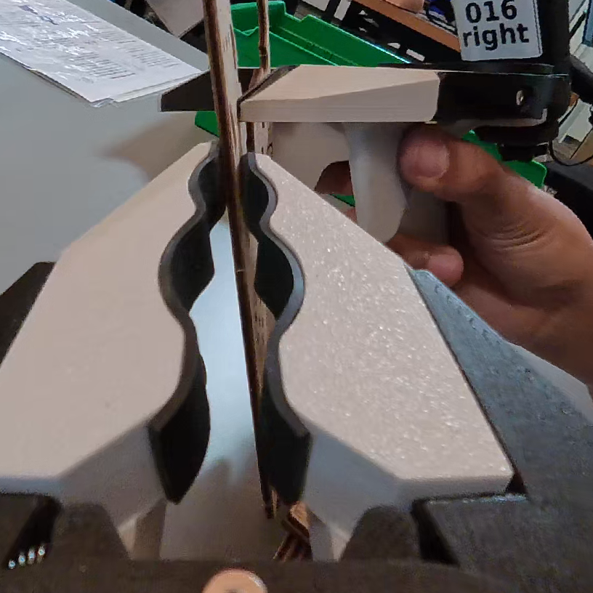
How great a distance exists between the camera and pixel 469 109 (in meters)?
0.19

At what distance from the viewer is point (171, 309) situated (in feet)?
0.28

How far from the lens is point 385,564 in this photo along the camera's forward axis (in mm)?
59

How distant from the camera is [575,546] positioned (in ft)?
0.22

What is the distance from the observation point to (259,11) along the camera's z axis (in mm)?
245

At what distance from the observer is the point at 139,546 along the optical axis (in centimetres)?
18.9

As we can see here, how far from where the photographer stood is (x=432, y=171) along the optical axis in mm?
194
